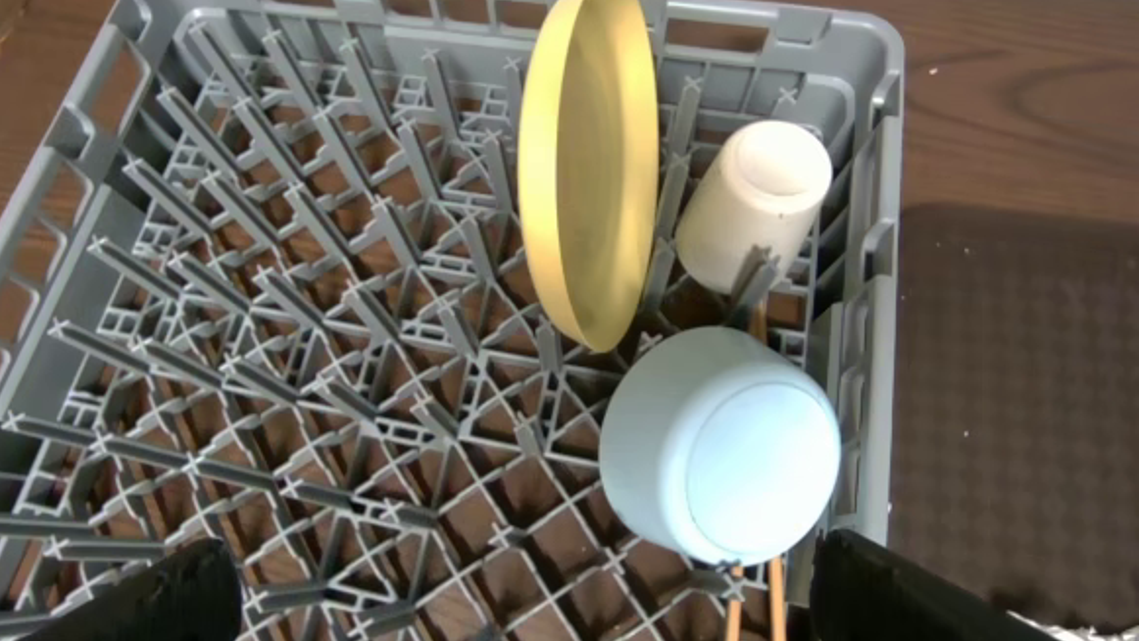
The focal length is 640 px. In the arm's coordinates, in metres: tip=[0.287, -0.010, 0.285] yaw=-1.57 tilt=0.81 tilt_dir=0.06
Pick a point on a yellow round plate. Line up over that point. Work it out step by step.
Yellow round plate: pixel (587, 157)
Where the gripper would land: (541, 573)
Error right in the image ≈ 0.025 m
Error up in the image ≈ 0.211 m
Image right, in the arm's axes = (cos(yaw), sin(yaw)) = (cos(-1.57), sin(-1.57)) = (0.001, -1.000)
Image up, in the arm's axes = (-sin(yaw), cos(yaw)) = (1.000, 0.001)
Move = error right * image right + error up * image up = 0.025 * (0.001, -1.000) + 0.211 * (1.000, 0.001) = (0.211, -0.025) m
Goal = tip + move = (0.287, -0.010) + (0.211, -0.025) = (0.498, -0.035) m
Distance to move = sqrt(0.211^2 + (-0.025)^2) = 0.212 m
Lined up before moving (within 0.02 m)? 0.212 >= 0.02, so no
